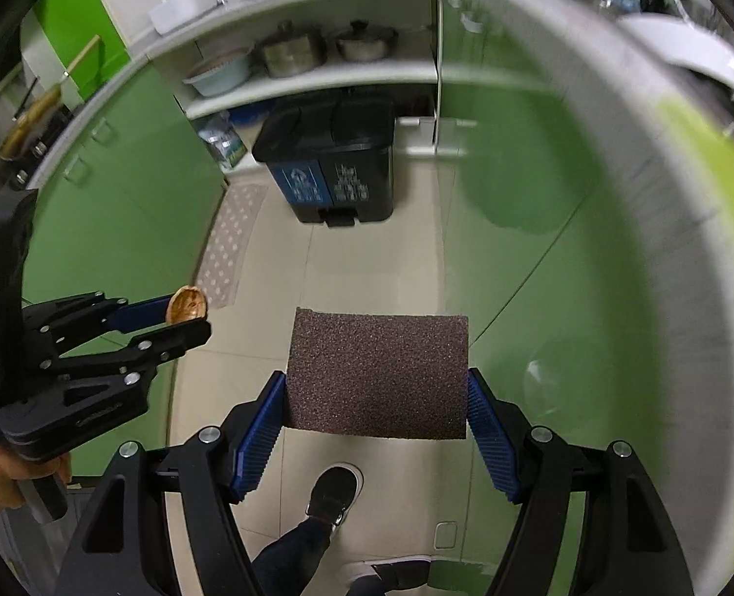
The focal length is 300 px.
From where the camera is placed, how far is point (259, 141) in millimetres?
758

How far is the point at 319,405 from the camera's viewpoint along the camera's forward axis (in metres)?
0.110

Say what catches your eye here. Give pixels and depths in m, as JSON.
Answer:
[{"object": "brown sponge block", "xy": [378, 374], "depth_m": 0.111}]

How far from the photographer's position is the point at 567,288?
0.487 ft

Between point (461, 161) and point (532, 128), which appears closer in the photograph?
point (532, 128)

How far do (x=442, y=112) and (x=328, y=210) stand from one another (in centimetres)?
50.1

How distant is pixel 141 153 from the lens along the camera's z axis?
667 mm

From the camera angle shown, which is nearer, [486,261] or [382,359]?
[382,359]

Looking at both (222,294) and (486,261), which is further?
(222,294)

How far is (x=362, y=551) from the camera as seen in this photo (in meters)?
0.637

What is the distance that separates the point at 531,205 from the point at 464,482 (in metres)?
0.451

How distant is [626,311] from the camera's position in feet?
0.287

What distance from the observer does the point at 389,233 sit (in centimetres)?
100.9

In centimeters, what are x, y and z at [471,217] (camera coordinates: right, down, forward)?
(16.7, -12.9, 45.0)

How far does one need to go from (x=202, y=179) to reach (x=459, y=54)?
3.440 ft

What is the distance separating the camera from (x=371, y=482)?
2.359 ft

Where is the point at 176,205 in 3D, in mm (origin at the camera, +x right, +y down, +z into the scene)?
(-694, -335, 895)

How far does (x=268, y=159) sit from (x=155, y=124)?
1.575 feet
